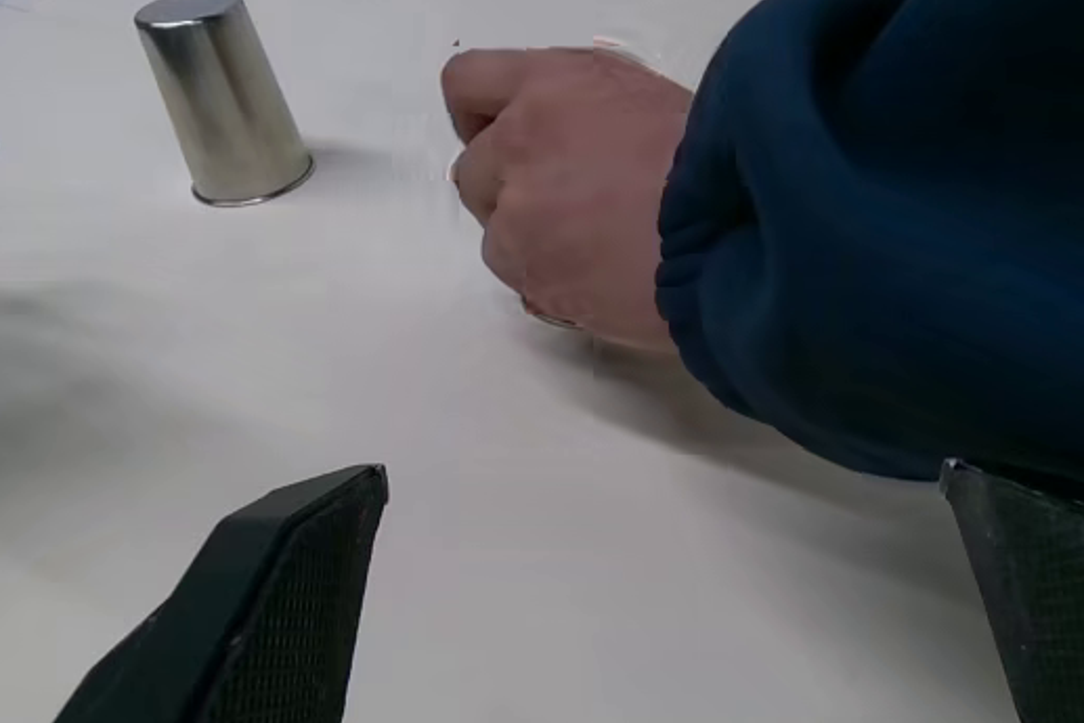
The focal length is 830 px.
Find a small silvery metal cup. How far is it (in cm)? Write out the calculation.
Location: (242, 143)
Edge pixels: (169, 114), (276, 78)
Apparent size = sqrt((276 - 169)^2 + (114 - 78)^2) = 113 px
Physical size: about 4.8 cm
Distance from the camera = focal length * physical size / apparent size = 830 * 4.8 / 113 = 35.3 cm
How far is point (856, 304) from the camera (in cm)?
9.8
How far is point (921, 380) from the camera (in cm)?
9.6
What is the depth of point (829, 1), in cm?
11.6
